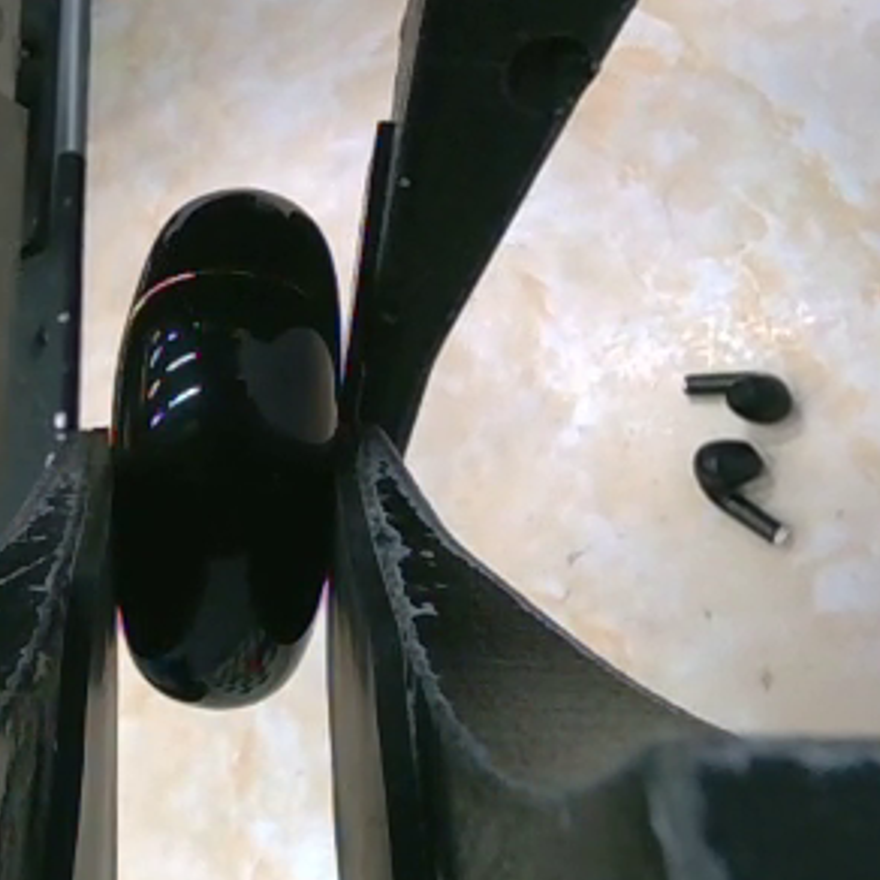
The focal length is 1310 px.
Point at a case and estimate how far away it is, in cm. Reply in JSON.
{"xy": [230, 450], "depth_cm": 12.3}
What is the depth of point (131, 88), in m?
0.56
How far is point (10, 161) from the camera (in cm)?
16.7
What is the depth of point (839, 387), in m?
0.36
